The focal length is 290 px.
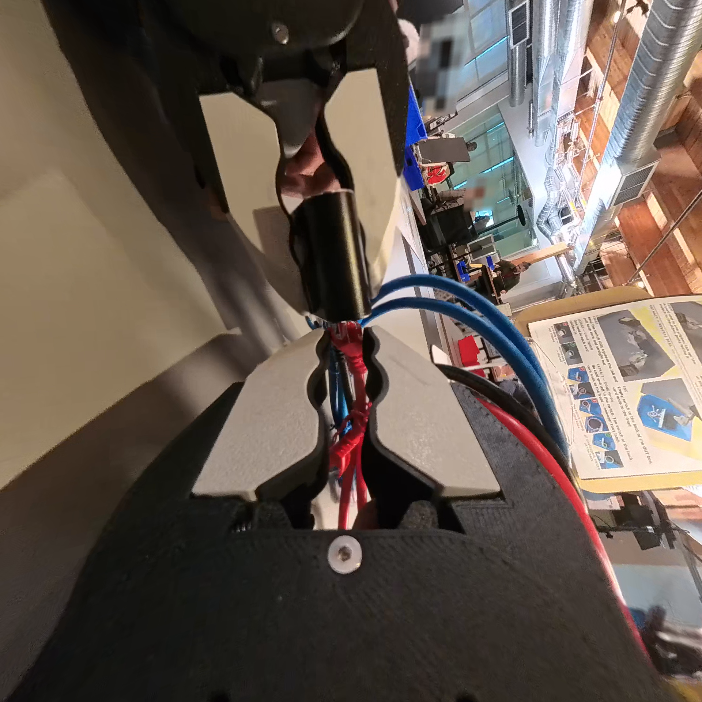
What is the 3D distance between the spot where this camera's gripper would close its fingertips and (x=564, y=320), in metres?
0.581

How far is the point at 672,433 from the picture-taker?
46.5 cm

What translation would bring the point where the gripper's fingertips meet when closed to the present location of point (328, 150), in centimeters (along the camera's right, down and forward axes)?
(-0.9, -7.8, -1.7)

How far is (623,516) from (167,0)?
6.699ft

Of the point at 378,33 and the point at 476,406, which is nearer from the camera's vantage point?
the point at 476,406

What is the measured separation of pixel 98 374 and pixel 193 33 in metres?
0.123

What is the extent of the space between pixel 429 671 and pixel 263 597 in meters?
0.025

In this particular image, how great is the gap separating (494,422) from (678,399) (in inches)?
24.98

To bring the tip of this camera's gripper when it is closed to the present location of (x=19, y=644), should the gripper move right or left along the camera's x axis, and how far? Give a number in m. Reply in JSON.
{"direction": "left", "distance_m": 0.080}

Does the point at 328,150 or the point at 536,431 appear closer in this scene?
the point at 536,431

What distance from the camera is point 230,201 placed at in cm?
12.2

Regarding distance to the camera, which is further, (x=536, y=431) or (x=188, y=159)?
(x=188, y=159)

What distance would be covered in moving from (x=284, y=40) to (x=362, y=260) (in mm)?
83

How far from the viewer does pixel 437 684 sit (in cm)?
3.8

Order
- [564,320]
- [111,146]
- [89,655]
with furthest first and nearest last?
[564,320] → [111,146] → [89,655]

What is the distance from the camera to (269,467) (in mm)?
68

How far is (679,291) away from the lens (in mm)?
4210

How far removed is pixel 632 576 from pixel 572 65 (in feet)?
25.957

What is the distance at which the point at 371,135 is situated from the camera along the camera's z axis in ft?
0.408

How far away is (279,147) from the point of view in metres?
0.120

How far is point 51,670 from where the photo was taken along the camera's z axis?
0.135 ft

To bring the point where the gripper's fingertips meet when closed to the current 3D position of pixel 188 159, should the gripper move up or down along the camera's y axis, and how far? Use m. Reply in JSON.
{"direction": "up", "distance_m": 0.097}

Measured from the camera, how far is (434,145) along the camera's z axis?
2.652 metres

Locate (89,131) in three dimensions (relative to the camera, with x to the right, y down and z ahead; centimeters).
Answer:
(-10.7, -9.0, 12.0)

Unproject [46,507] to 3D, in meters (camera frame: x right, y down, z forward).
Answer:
(-0.085, 0.044, 0.082)

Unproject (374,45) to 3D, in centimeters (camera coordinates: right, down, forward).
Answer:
(0.9, -12.1, 11.6)

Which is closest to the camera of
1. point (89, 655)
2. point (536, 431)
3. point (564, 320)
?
point (89, 655)
